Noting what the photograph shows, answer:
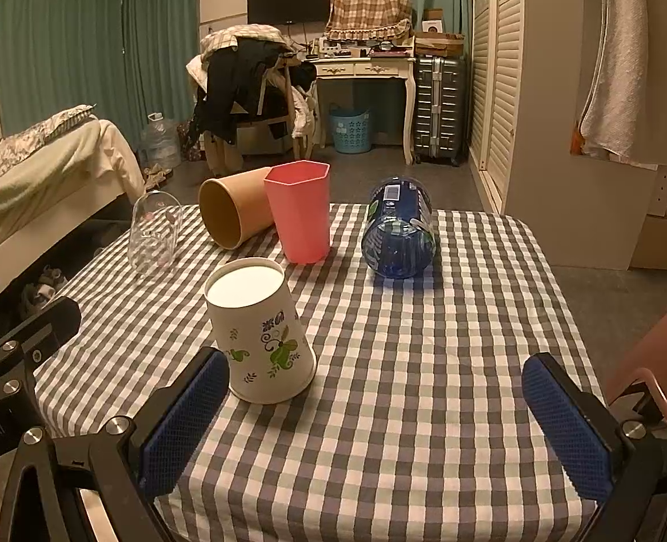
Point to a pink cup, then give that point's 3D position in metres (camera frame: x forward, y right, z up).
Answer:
(300, 210), at (0.330, -0.031, 0.057)

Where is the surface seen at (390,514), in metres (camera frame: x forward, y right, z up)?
(0.156, 0.026, -0.133)

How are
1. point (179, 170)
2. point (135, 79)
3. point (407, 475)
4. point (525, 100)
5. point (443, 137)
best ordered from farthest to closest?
point (135, 79), point (179, 170), point (443, 137), point (525, 100), point (407, 475)

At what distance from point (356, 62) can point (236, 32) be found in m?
0.836

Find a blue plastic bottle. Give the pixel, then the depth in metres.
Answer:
(399, 230), 0.302 metres

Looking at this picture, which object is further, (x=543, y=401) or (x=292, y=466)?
(x=292, y=466)

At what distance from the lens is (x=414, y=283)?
32.3 cm

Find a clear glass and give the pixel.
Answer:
[153, 232]

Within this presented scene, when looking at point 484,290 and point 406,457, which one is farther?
point 484,290

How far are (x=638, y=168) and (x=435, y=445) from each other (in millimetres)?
1257

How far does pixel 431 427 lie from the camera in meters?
0.200

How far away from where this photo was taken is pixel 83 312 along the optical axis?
1.045ft

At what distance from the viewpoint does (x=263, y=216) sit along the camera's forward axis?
1.287 feet

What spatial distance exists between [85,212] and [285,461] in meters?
1.477

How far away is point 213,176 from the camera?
7.143ft

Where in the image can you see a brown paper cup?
[235,212]

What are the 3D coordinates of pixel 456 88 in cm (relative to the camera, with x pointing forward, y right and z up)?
(183.2, 72.1, 110.2)

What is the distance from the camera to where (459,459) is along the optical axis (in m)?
0.178

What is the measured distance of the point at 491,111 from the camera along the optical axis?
1.528m

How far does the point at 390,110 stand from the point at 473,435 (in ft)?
8.068

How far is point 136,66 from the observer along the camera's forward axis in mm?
2715
